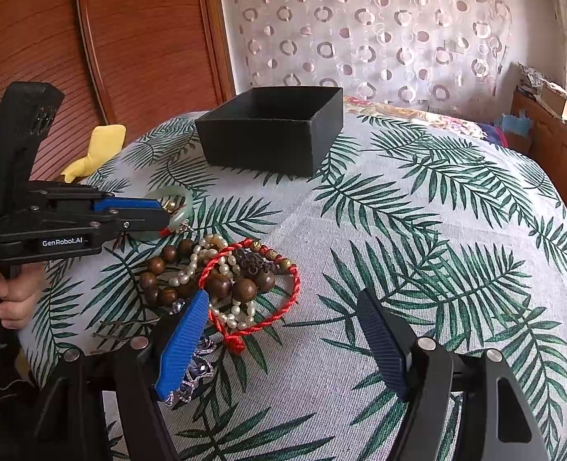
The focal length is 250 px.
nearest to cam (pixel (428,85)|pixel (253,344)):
pixel (253,344)
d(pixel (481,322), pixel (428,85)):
208.5cm
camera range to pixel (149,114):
90.2cm
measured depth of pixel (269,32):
167.0cm
